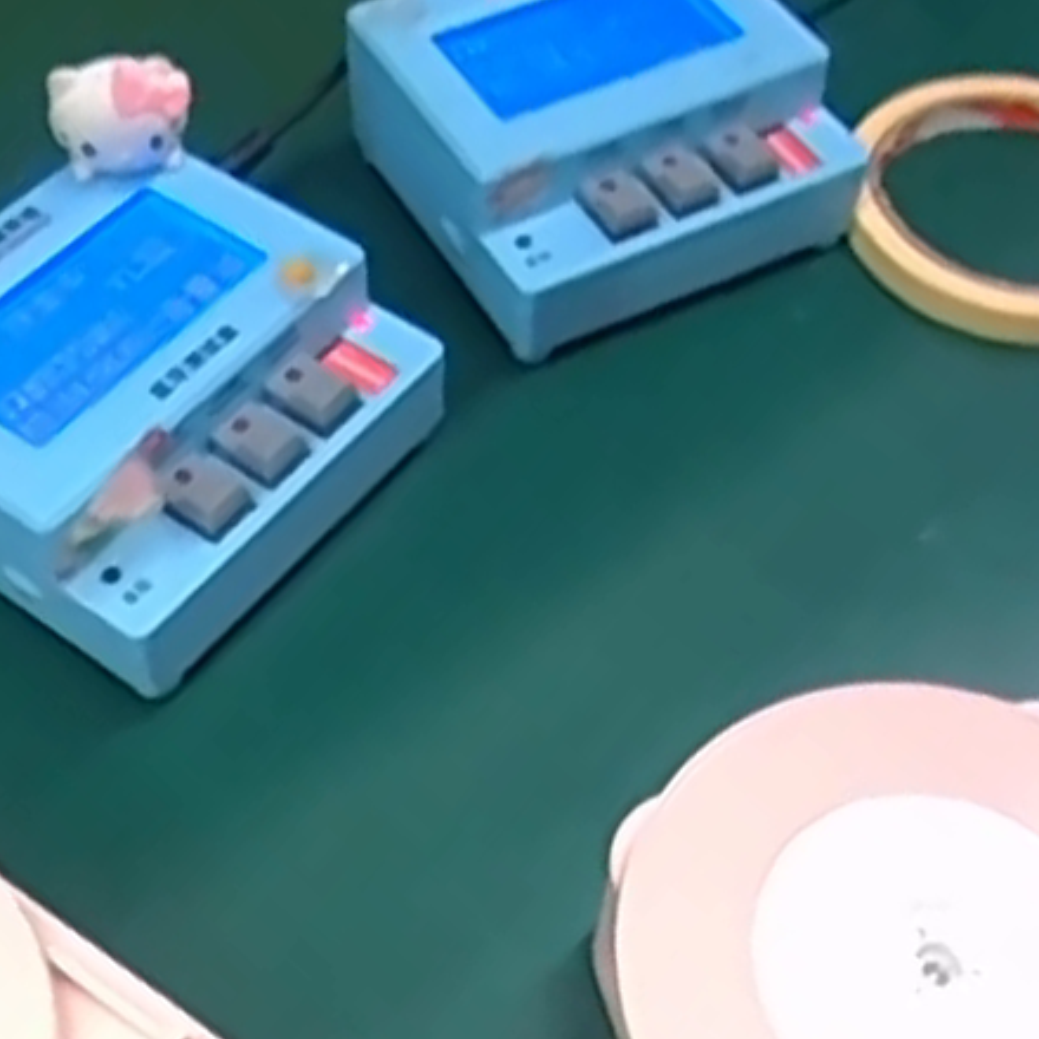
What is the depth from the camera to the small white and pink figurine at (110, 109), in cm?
37.4
